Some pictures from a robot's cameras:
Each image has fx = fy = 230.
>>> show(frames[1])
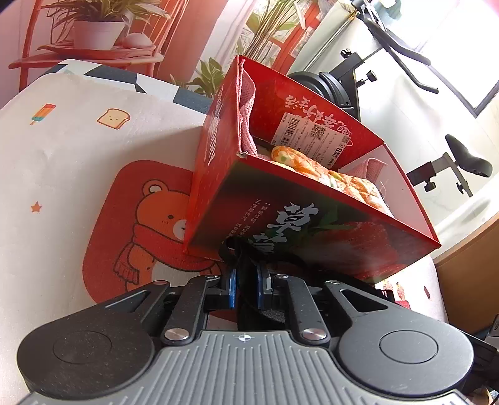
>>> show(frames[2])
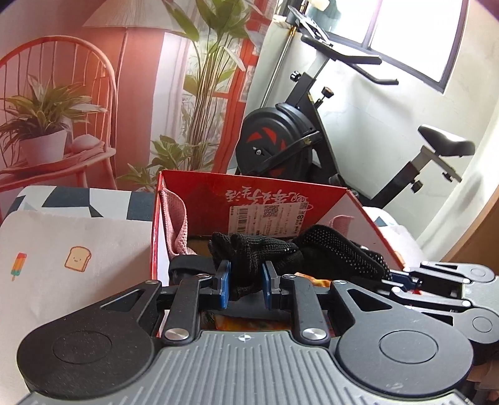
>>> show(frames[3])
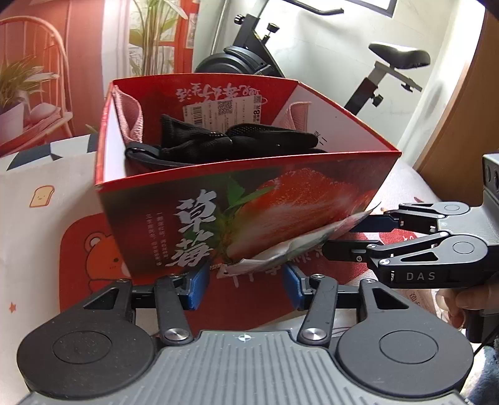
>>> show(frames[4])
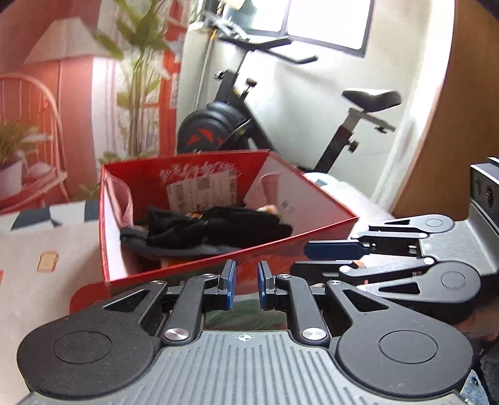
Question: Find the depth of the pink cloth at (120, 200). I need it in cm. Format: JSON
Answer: {"answer_cm": 29.0}

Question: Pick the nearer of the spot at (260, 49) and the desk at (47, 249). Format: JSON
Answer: {"answer": "desk at (47, 249)"}

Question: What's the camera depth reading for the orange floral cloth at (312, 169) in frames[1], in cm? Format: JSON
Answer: {"answer_cm": 29.9}

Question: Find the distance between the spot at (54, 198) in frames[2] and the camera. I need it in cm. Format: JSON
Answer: {"answer_cm": 35.4}

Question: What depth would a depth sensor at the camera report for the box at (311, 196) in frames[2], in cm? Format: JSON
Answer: {"answer_cm": 36.9}

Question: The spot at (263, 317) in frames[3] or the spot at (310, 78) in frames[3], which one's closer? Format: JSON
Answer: {"answer": "spot at (263, 317) in frames[3]"}

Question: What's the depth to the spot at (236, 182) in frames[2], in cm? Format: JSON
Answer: {"answer_cm": 32.0}

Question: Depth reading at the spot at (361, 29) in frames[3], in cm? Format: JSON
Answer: {"answer_cm": 75.0}

